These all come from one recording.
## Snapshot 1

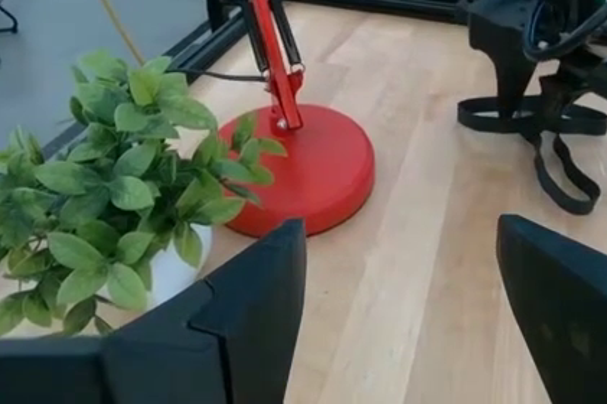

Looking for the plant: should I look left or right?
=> left
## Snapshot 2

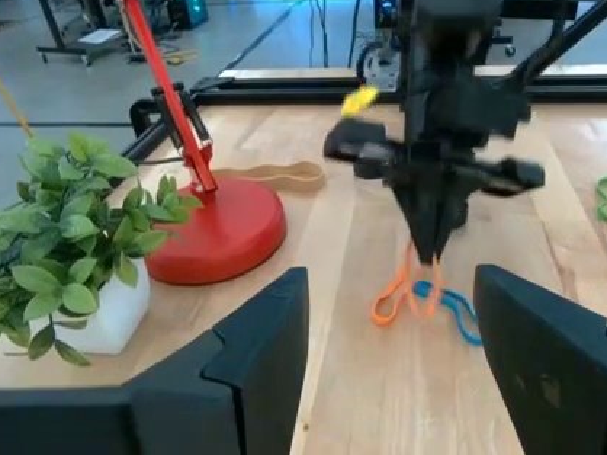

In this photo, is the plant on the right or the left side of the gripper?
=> left
